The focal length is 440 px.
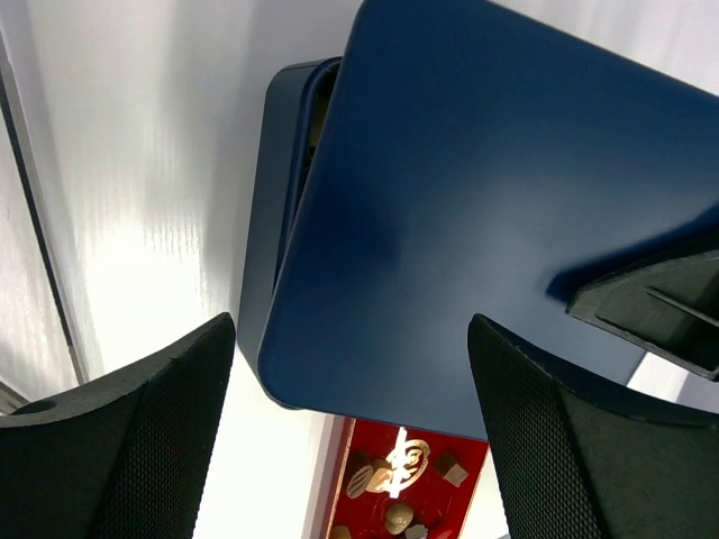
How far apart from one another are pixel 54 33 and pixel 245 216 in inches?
4.60

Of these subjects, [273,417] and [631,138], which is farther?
[273,417]

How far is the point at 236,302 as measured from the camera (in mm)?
269

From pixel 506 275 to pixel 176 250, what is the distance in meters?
0.172

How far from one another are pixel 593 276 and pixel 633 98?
0.238 ft

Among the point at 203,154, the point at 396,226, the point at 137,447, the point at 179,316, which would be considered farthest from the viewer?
the point at 179,316

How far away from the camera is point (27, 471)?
0.056 metres

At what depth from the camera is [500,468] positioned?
0.389 feet

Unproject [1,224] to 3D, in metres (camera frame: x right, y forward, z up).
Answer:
(-0.164, 0.200, 0.022)

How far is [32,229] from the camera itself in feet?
0.676

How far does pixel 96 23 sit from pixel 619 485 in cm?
24.7

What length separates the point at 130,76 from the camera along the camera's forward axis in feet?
0.675

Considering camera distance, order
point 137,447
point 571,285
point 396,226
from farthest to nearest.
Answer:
point 571,285, point 396,226, point 137,447

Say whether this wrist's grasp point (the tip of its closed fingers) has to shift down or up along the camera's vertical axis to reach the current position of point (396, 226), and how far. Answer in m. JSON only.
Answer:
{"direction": "up", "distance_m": 0.036}

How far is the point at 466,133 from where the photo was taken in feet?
0.518

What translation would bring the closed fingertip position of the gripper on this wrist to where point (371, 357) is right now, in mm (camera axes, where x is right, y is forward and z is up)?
(8, 40, -18)

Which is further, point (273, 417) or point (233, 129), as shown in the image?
point (273, 417)

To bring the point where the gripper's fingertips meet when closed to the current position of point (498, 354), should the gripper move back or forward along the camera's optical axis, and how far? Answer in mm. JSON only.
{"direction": "back", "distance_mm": 28}

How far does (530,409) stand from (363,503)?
13.29 inches

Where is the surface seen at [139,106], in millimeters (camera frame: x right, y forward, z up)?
(-107, 211, 80)

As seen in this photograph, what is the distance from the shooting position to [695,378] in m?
0.741

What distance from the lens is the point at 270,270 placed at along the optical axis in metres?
0.219

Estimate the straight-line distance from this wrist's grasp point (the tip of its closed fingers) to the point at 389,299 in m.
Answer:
0.034

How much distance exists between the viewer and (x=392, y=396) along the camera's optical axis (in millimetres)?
200

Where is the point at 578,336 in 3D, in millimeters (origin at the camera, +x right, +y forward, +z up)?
(99, 200, -29)

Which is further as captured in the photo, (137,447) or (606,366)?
(606,366)

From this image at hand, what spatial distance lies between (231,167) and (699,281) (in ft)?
0.773
